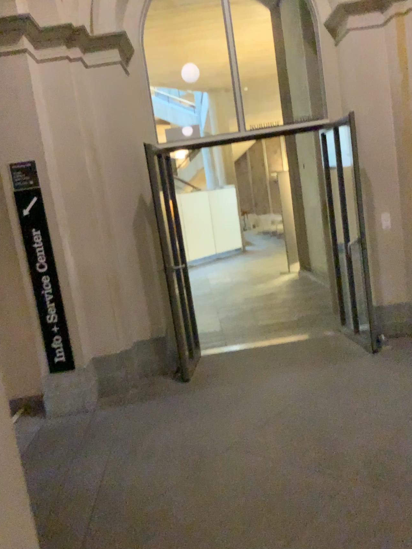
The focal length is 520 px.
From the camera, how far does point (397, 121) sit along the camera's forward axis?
4.66 meters

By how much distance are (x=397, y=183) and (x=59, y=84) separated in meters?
3.08

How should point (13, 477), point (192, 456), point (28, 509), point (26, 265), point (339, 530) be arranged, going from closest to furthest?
1. point (13, 477)
2. point (28, 509)
3. point (339, 530)
4. point (192, 456)
5. point (26, 265)

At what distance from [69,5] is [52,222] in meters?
1.84

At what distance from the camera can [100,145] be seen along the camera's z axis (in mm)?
4564

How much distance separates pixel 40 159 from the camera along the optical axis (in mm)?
4039

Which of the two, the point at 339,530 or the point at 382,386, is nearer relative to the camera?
the point at 339,530

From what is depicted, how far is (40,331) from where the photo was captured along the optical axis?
4277mm

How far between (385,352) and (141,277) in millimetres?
2381

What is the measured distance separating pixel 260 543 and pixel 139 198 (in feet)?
10.9

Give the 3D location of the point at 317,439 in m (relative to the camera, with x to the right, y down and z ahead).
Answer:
(0.72, 1.06, 3.31)

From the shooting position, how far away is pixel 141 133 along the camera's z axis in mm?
4938

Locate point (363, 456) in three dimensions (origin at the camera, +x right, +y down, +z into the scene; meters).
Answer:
(0.93, 1.07, 3.03)

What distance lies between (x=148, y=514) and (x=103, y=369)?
6.62 feet

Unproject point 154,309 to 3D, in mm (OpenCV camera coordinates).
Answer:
(-496, 331, 4925)

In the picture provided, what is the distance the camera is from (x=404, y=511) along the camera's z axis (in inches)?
97.6

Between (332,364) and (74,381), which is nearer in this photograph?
(74,381)

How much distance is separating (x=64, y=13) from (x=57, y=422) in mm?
3362

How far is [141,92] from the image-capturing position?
4.94 m

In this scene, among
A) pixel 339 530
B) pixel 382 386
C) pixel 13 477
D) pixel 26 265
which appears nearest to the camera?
pixel 13 477

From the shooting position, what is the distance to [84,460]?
3.46m

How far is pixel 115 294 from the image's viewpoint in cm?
459

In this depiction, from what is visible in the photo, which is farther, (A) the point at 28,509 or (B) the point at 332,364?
(B) the point at 332,364
